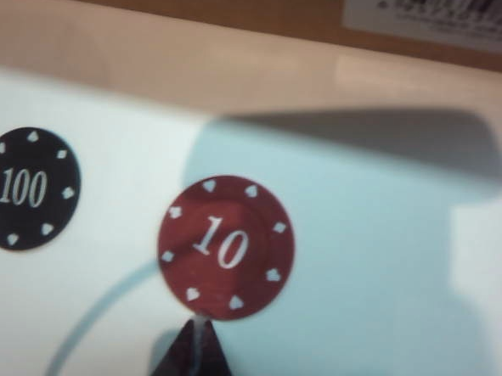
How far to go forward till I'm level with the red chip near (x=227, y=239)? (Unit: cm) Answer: 1.8
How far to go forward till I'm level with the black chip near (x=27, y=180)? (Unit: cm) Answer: 3.9
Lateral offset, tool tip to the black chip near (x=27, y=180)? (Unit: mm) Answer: left 57
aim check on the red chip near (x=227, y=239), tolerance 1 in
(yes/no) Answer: yes
